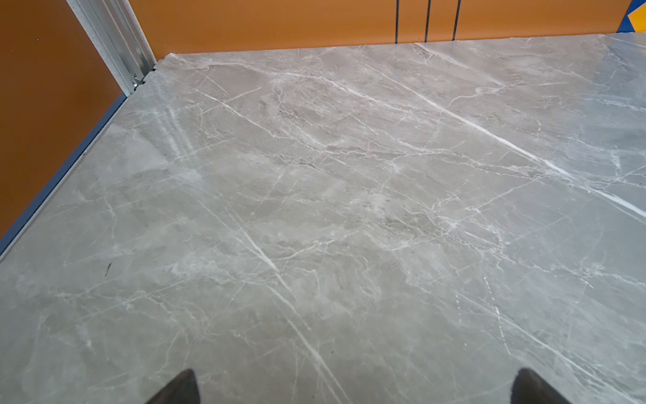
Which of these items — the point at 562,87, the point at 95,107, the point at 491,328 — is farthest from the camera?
the point at 95,107

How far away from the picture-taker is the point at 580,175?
21.6cm

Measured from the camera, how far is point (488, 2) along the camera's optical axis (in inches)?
14.47

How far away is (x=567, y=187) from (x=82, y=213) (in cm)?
35.4

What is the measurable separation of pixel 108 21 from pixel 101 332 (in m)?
0.371

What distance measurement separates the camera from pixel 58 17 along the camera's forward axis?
1.228 ft

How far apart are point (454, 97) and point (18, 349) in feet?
1.151

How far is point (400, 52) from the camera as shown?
14.47 inches

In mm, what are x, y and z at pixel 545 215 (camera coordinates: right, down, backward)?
(149, 8, -199)

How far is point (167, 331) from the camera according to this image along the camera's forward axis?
0.621ft

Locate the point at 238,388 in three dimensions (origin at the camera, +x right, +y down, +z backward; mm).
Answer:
(-40, 85, -163)

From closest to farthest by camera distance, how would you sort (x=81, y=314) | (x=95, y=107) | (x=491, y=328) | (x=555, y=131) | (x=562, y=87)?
(x=491, y=328) < (x=81, y=314) < (x=555, y=131) < (x=562, y=87) < (x=95, y=107)

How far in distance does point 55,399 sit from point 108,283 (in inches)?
2.39

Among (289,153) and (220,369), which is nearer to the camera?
(220,369)

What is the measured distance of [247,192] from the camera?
253 millimetres

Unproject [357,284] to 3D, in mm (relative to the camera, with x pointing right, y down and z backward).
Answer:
(21, 45, -189)

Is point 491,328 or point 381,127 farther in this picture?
point 381,127

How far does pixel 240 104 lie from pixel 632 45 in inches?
16.76

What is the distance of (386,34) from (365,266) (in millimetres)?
323

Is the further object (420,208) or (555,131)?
(555,131)

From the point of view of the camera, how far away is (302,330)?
177 millimetres

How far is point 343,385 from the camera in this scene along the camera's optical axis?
156 mm

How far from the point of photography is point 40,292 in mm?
220
